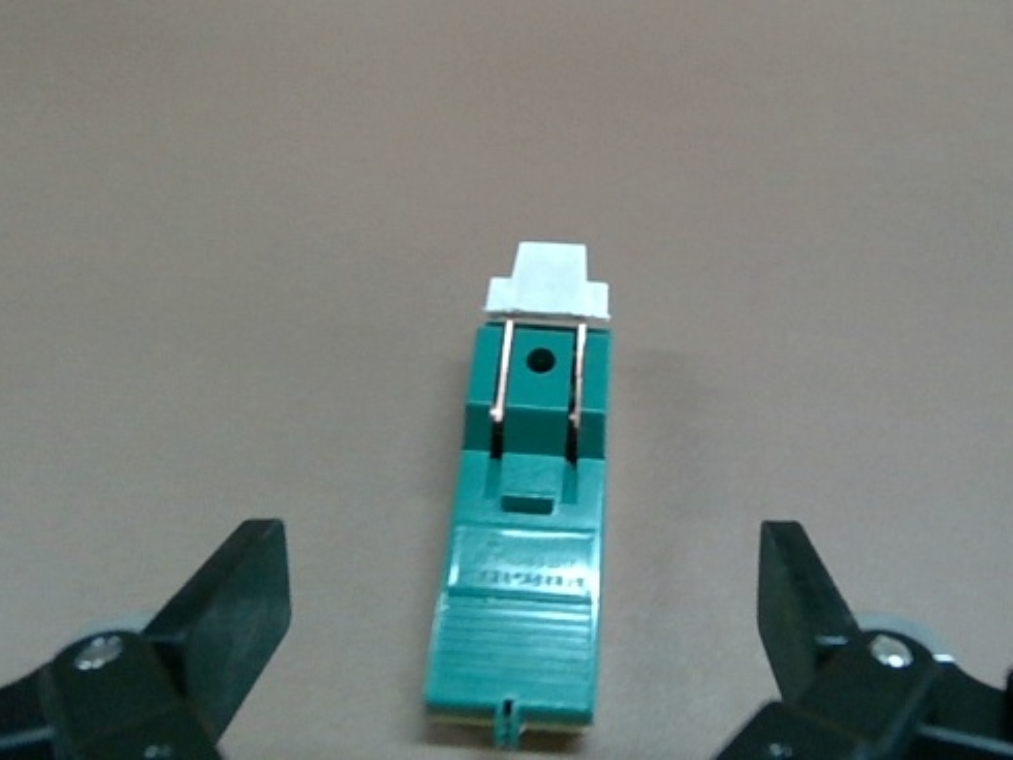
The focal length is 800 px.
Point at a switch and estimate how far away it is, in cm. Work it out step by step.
Pixel: (536, 492)
Edge pixels: (456, 490), (605, 500)
Apparent size = sqrt((605 - 456)^2 + (500 - 490)^2) = 149 px
Real size ≈ 4.2 cm
Distance = focal length * real size / apparent size = 800 * 4.2 / 149 = 22.6 cm
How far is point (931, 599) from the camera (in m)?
0.246
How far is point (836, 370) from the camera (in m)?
0.296
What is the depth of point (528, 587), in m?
0.213
